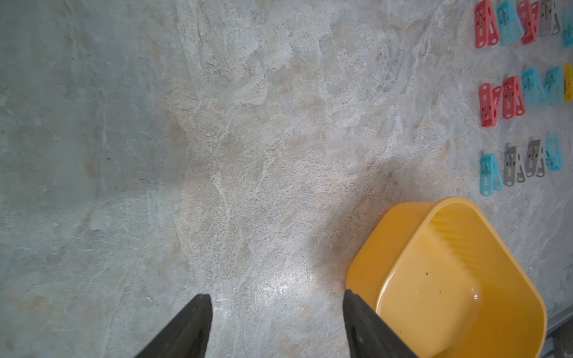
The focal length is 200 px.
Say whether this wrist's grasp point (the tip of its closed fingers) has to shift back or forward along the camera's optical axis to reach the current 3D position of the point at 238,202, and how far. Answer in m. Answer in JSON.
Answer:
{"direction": "forward", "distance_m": 0.104}

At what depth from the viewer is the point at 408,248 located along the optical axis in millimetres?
177

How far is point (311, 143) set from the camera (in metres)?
0.218

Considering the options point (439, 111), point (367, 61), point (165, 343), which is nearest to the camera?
point (165, 343)

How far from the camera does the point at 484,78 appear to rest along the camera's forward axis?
0.935 ft

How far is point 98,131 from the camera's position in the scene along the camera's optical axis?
16.7cm

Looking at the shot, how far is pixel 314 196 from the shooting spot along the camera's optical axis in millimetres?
221

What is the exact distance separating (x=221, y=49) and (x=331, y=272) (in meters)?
0.245

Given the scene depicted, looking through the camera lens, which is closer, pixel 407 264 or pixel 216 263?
pixel 216 263

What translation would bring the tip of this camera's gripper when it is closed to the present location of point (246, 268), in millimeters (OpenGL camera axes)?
(-33, -27, -108)

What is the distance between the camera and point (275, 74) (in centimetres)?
20.5

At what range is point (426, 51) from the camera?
0.255m

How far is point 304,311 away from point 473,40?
0.402m

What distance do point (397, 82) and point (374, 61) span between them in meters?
0.039

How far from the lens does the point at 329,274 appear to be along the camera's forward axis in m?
0.228

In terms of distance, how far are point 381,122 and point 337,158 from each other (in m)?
0.073

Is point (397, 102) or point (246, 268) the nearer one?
point (246, 268)

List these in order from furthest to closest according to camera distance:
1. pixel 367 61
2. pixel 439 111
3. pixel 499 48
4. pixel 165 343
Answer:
pixel 499 48
pixel 439 111
pixel 367 61
pixel 165 343

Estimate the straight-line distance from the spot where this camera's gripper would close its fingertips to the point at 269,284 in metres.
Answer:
0.124

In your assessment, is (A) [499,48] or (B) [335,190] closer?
(B) [335,190]

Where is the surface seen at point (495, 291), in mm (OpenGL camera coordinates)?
(290, -131, -267)

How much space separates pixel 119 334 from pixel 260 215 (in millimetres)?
156

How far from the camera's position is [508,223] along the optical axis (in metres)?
0.314

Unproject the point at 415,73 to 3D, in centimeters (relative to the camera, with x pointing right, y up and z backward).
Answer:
(17.2, 13.3, -25.2)

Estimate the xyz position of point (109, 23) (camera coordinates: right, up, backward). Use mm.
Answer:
(-140, 128, -167)

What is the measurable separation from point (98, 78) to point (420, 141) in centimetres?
34.7

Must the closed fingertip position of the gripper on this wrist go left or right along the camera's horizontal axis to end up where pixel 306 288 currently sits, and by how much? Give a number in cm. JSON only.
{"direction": "right", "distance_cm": 3.0}
